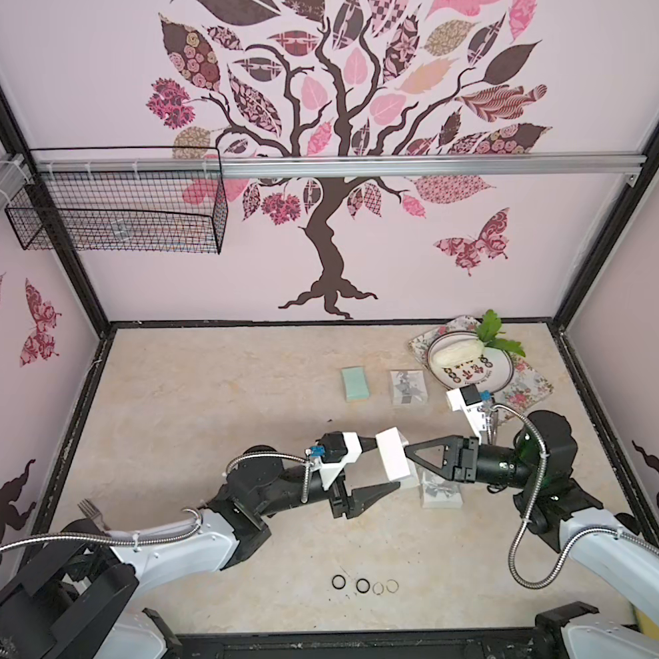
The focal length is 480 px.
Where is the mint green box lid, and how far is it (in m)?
(355, 386), 1.074 m
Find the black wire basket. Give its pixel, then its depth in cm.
(140, 200), 96.9 cm
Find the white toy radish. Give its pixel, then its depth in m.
(488, 332), 1.161 m
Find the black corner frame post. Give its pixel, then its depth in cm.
(640, 189), 96.5 cm
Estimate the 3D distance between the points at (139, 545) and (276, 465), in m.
0.18
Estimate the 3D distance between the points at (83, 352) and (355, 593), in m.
0.84
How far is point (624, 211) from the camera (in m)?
1.00
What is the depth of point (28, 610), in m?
0.44
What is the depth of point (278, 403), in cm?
108.8
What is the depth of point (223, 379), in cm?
112.1
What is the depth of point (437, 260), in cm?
115.3
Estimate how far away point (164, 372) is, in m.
1.14
